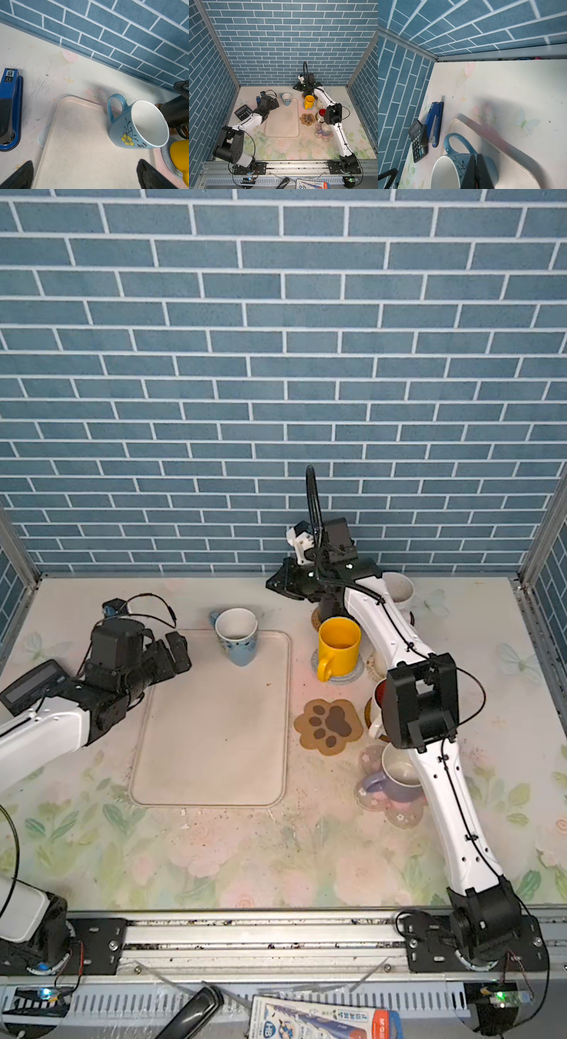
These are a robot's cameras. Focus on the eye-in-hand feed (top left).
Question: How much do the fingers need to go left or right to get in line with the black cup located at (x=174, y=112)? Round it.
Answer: Right by 27 centimeters.

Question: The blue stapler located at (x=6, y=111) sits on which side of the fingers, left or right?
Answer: Left.

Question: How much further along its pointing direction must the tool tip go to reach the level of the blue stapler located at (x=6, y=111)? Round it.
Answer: About 9 centimeters.

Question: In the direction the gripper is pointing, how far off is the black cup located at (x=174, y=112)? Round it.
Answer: About 21 centimeters.

